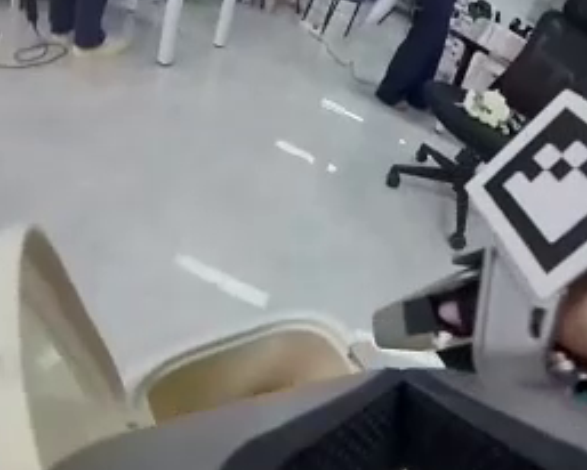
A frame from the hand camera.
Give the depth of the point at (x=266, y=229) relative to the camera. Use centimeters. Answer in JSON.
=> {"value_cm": 102.9}
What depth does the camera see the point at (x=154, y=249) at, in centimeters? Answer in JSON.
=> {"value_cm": 88.5}
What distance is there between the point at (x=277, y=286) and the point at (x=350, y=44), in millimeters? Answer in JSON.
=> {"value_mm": 2763}
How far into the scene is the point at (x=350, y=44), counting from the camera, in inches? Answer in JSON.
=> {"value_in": 112.4}
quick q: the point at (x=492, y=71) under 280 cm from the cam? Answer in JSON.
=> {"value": true}
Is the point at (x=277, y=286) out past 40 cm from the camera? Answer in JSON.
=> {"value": true}
